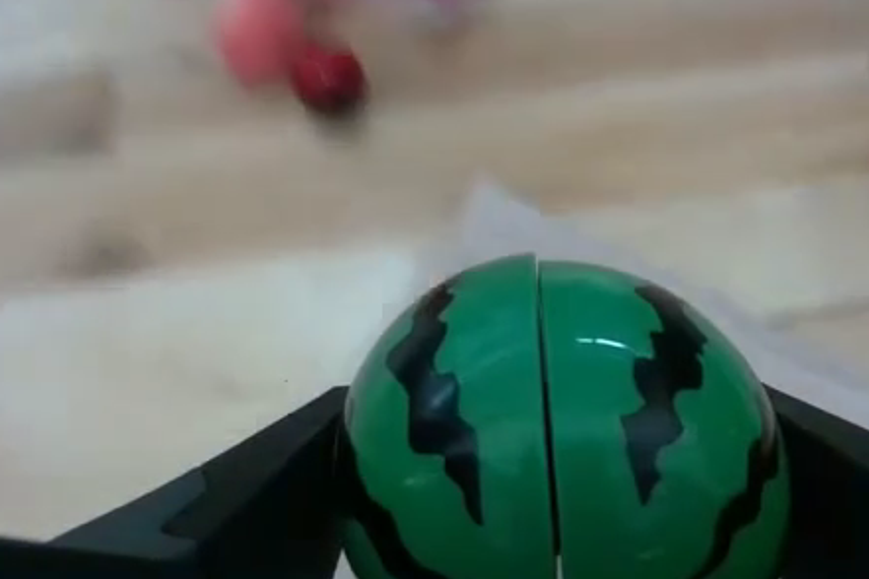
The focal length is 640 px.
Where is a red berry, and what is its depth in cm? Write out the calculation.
Position in the image: (330, 81)
Endpoints: (302, 52), (358, 107)
Size in pixels = sqrt((358 - 302)**2 + (107 - 52)**2) = 78 px
Physical size ~ 2.4 cm
Depth = focal length * physical size / size in pixels = 640 * 2.4 / 78 = 19.7 cm
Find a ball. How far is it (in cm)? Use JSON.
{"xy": [562, 444], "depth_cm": 6.7}
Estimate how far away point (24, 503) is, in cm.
17.1
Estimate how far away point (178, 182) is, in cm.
19.9
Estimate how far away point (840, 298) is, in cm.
19.4
